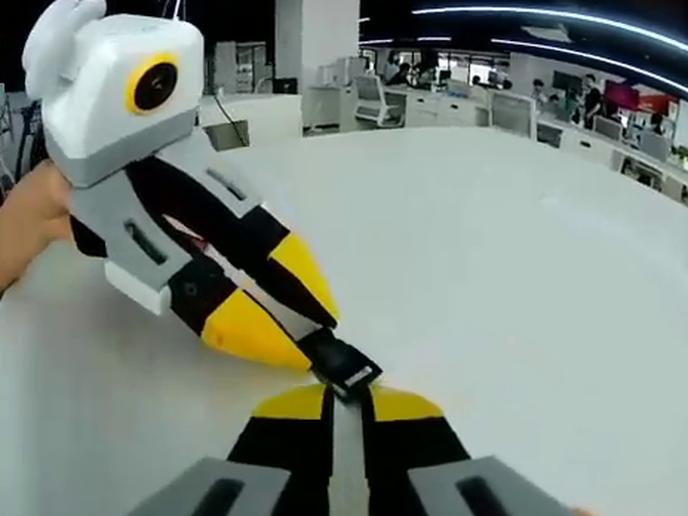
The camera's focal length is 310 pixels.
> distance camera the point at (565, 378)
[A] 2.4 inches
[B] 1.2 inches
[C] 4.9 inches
[C] 4.9 inches
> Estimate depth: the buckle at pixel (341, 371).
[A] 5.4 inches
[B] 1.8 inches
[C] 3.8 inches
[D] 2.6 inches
[A] 5.4 inches
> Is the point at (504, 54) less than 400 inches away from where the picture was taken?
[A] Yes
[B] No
[A] Yes
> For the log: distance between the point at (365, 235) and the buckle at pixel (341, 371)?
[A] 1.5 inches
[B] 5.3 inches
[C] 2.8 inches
[B] 5.3 inches
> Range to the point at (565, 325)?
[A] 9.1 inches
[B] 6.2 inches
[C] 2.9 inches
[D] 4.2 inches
[B] 6.2 inches
